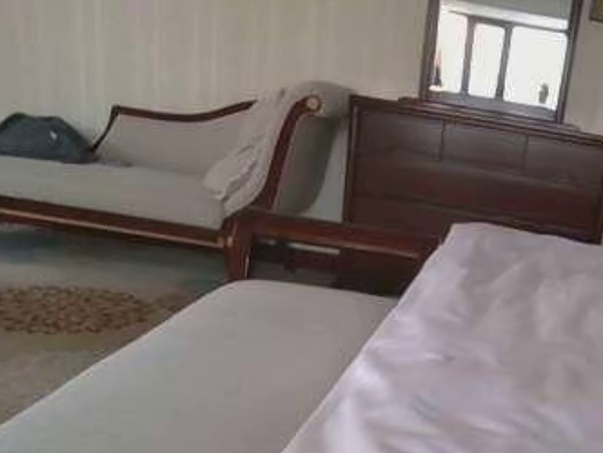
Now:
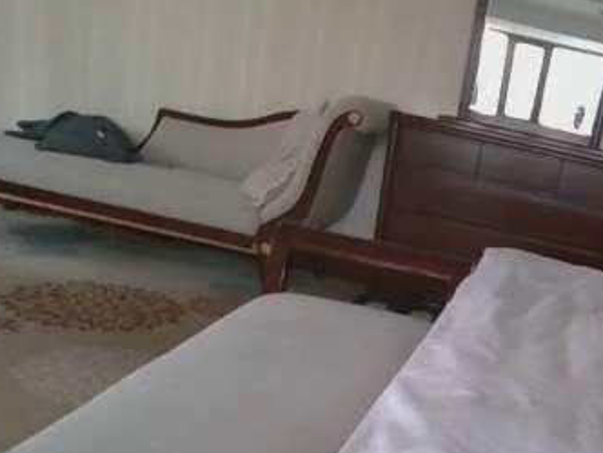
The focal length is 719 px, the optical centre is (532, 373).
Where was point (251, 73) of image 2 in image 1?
[205, 65]
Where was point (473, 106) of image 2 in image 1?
[434, 87]
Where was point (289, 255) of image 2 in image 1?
[253, 244]
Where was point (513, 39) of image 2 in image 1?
[471, 19]
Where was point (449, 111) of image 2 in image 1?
[410, 93]
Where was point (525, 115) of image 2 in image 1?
[488, 93]
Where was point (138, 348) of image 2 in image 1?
[107, 349]
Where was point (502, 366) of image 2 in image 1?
[469, 330]
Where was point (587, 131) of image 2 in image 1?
[551, 106]
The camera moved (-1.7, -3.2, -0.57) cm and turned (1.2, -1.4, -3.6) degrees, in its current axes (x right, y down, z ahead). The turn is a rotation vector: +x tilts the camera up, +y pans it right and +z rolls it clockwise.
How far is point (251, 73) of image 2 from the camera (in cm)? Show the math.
Match in image 1: (205, 65)
Lens distortion: small
Without the rotation = (205, 65) rotated by (-1.2, 1.4, 3.6) degrees = (248, 67)
Shift in y = 67 - 73 = -6 px, too small to triangulate
Depth ≈ 342.7 cm
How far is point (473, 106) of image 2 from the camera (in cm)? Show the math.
Match in image 1: (434, 87)
Lens distortion: small
Without the rotation = (434, 87) rotated by (-1.2, 1.4, 3.6) degrees = (470, 100)
Shift in y = 100 - 106 = -6 px, too small to triangulate
Depth ≈ 343.4 cm
